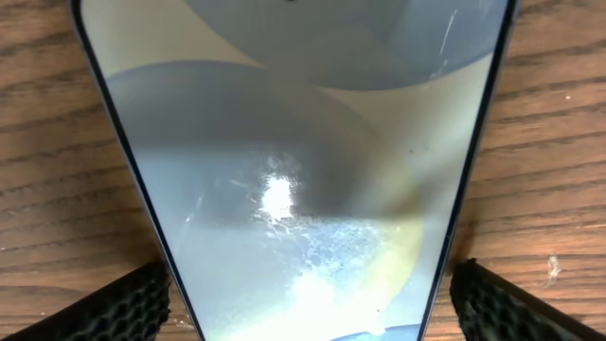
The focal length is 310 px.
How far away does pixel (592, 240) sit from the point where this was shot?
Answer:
4 in, roughly.
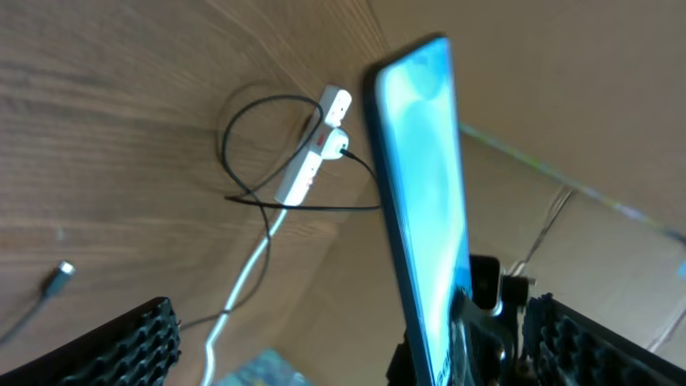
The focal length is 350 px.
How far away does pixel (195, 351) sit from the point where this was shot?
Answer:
24 in, roughly.
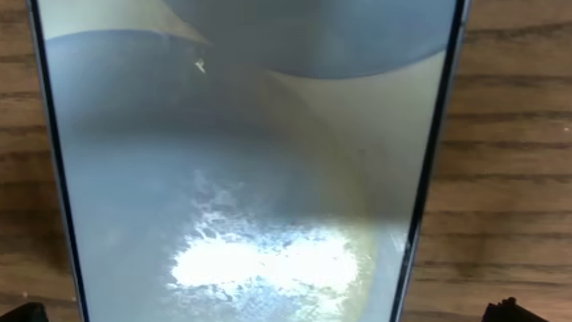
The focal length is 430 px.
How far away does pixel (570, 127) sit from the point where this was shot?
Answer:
4 in, roughly.
